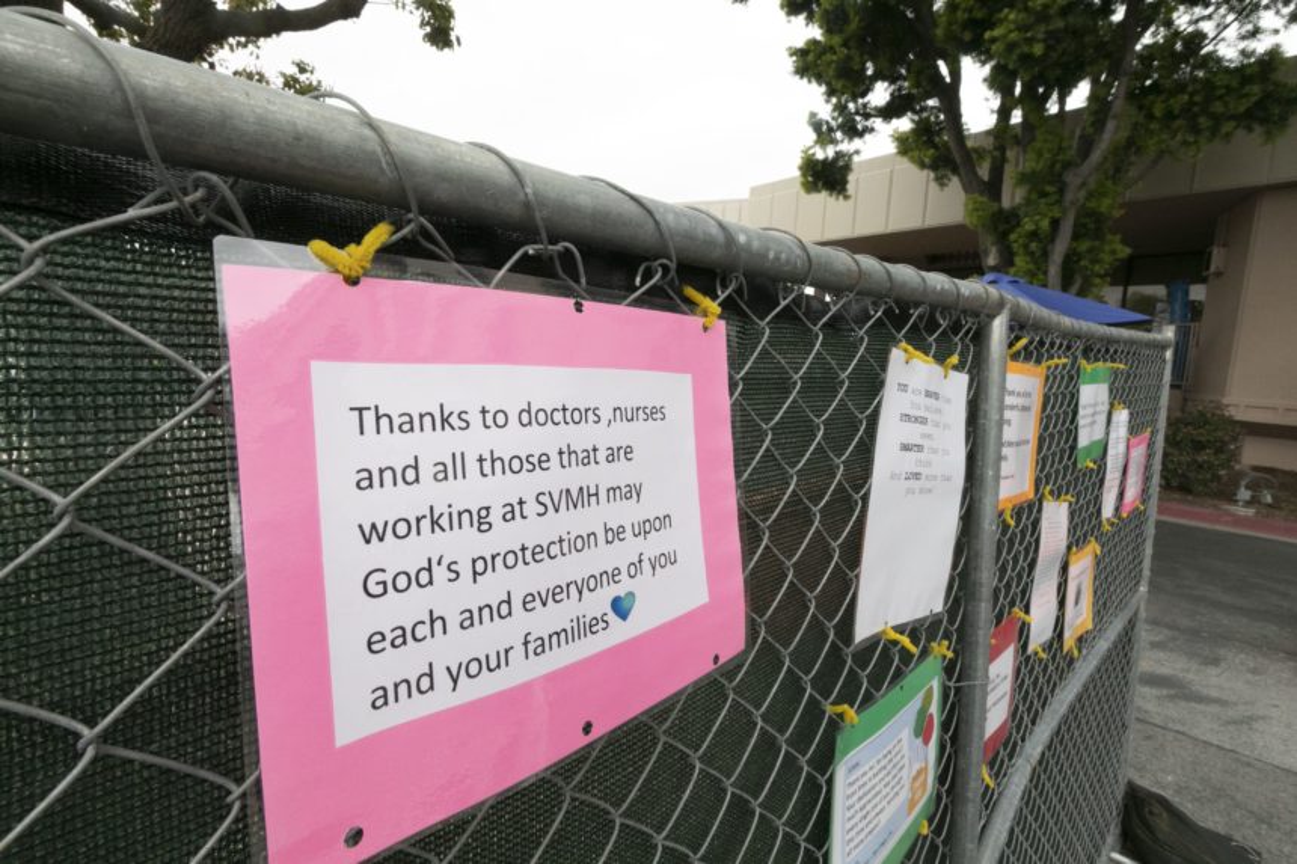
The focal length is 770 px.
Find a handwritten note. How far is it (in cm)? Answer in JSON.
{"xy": [913, 496], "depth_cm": 75.7}
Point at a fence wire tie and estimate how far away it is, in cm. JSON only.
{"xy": [352, 254], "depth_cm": 38.2}
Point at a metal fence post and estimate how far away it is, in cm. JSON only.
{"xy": [978, 587], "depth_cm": 84.9}
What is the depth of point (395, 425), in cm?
39.0
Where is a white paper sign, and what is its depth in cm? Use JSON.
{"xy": [495, 525], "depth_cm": 42.1}
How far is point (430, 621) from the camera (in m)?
0.40
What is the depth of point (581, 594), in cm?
46.0
